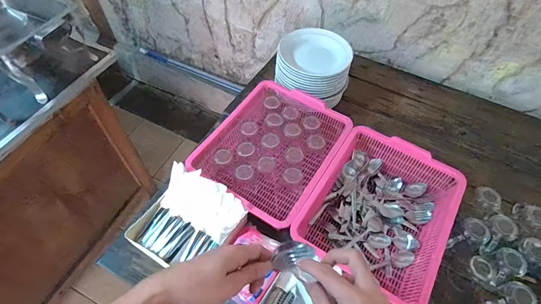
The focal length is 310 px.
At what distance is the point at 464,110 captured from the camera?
1.081 metres

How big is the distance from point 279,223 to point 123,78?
1.770 meters

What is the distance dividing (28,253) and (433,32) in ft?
5.091

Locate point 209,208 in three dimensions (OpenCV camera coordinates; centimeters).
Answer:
(-14.4, 13.3, 74.4)

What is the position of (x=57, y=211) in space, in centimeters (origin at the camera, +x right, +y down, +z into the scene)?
(-74.3, 20.6, 109.6)

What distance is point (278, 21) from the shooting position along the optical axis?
1.344m

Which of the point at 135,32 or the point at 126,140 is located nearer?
the point at 126,140

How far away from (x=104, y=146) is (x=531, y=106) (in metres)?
1.526

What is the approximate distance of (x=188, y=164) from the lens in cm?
78.1

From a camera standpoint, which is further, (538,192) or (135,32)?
(135,32)

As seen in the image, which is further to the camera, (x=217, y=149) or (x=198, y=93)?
(x=198, y=93)

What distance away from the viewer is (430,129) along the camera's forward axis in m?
1.027

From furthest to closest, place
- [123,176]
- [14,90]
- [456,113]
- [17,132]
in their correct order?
[123,176] → [456,113] → [14,90] → [17,132]

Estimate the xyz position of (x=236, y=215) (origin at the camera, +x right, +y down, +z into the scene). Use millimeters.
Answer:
(-78, 148, 731)

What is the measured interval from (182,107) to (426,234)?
5.281 feet

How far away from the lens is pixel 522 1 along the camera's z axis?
2.857 feet

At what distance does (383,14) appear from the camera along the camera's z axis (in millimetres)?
1102

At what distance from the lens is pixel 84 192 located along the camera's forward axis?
117.3cm

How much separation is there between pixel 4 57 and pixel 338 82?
85.8 cm

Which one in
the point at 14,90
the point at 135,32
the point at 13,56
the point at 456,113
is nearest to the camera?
the point at 13,56

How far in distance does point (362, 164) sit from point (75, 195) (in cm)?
100.6

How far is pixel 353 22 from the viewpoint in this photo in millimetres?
1187

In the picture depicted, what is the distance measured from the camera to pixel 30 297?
110.3 centimetres
